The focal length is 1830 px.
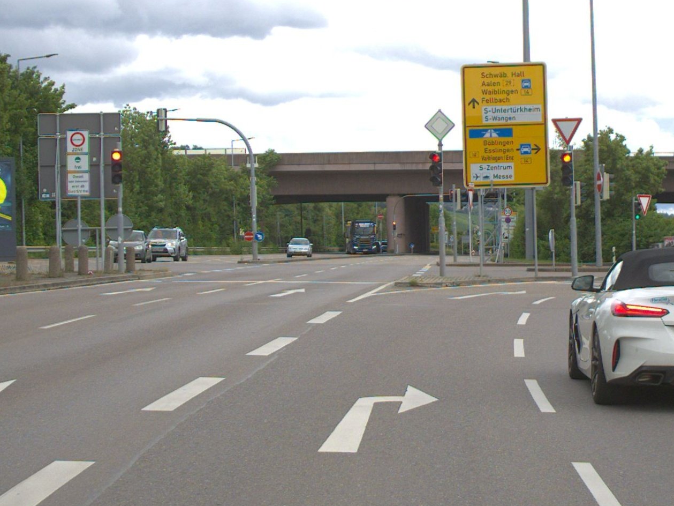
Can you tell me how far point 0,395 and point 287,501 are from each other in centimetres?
623

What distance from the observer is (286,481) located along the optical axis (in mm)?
10688

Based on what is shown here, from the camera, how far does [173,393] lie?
1583 cm

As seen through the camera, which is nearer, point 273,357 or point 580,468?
point 580,468

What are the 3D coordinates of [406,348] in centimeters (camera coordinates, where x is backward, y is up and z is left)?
(-2179, -112, -82)

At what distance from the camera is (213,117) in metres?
79.2

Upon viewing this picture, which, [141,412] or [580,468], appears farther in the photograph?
[141,412]

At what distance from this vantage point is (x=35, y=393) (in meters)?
15.8

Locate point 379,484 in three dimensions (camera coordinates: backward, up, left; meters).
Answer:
(-10.66, -1.33, -0.25)

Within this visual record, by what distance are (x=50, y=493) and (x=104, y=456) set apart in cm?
151

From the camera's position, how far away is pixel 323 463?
11.6 m

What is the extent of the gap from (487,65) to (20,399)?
3423 centimetres

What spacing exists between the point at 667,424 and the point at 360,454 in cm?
324

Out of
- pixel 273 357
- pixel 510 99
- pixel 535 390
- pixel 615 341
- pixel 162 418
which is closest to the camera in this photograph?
pixel 162 418

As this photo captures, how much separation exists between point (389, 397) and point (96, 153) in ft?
108

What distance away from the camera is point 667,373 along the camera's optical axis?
46.1 feet

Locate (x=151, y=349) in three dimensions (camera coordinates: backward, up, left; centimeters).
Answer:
(-2104, -109, 212)

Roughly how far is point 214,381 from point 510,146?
3197 centimetres

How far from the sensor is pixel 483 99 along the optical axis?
1907 inches

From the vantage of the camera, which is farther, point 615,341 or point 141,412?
point 615,341

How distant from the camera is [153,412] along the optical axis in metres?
14.3

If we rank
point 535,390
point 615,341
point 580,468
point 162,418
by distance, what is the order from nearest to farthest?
point 580,468
point 162,418
point 615,341
point 535,390

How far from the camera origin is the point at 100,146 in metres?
47.8
